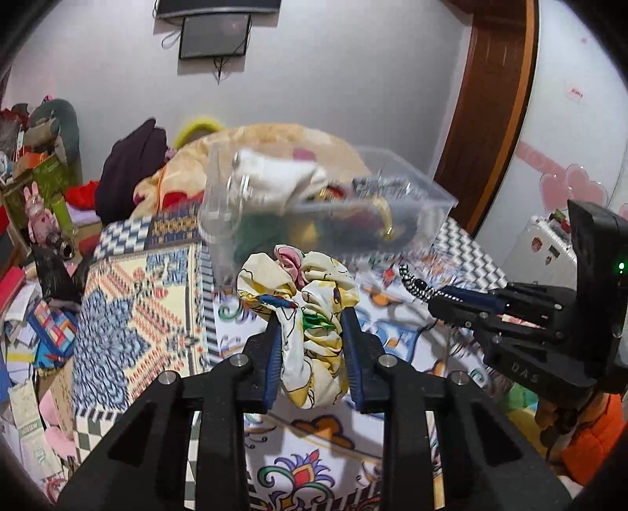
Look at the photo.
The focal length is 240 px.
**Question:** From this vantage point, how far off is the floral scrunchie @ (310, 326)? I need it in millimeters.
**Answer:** 114 mm.

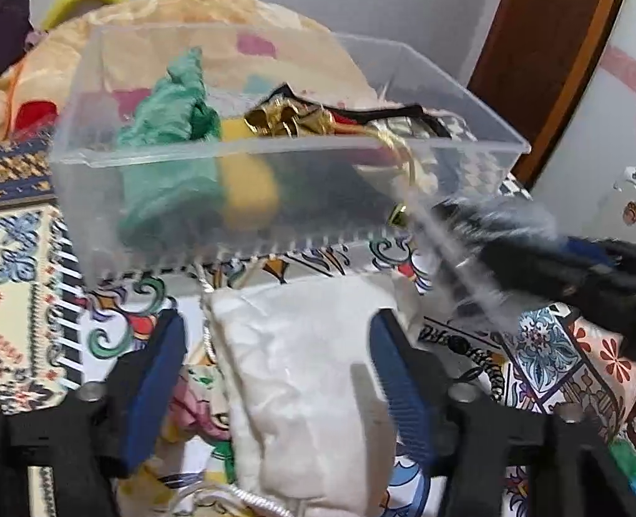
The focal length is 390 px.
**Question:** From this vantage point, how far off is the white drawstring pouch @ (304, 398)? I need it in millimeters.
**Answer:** 116 mm.

